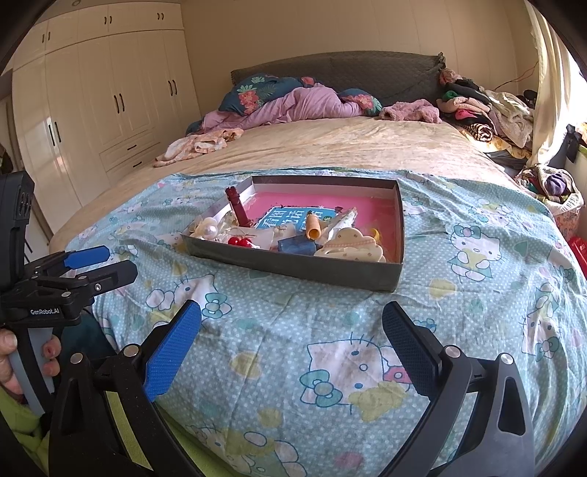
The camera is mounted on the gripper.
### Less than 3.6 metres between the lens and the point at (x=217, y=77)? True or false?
true

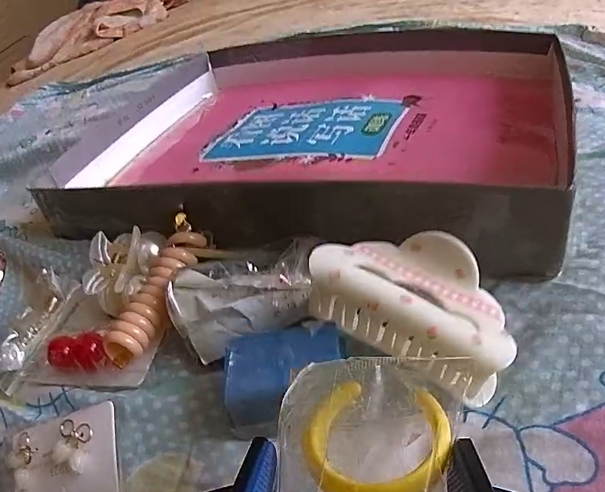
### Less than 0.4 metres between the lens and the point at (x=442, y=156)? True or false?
true

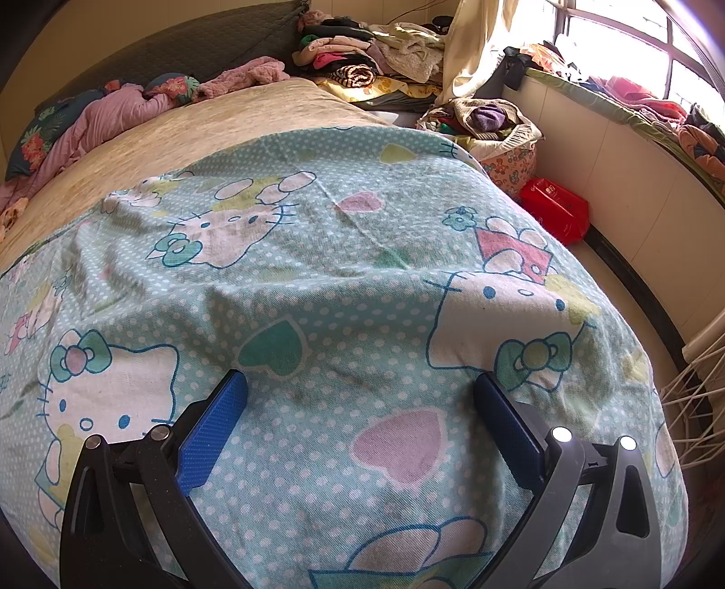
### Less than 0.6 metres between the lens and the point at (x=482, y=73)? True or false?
false

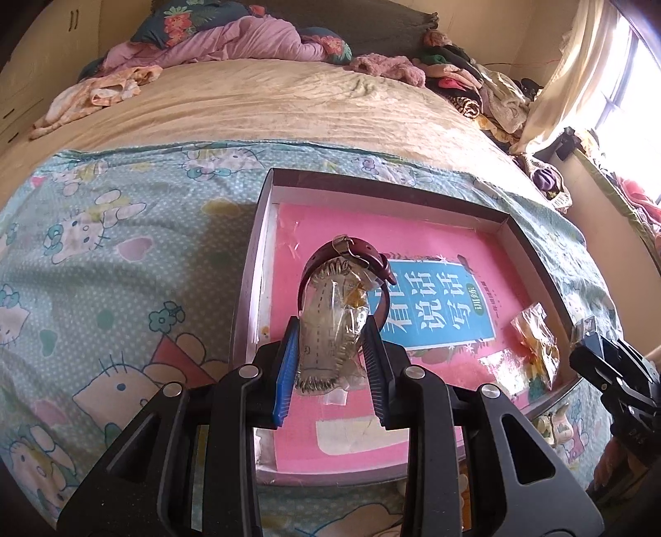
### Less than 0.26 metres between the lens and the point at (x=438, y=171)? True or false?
false

